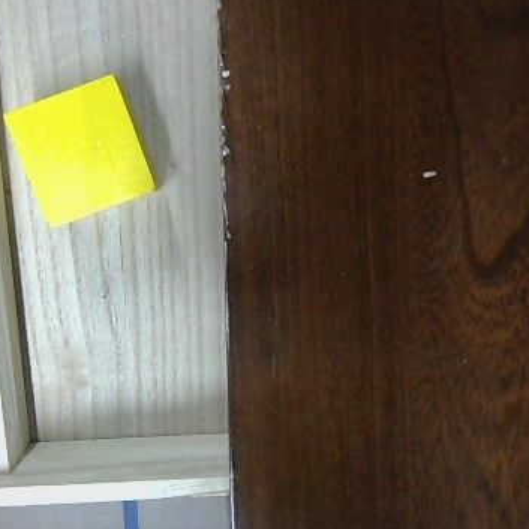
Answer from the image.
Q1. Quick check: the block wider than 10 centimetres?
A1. No

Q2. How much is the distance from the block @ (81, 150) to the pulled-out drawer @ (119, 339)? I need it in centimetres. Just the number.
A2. 10.6

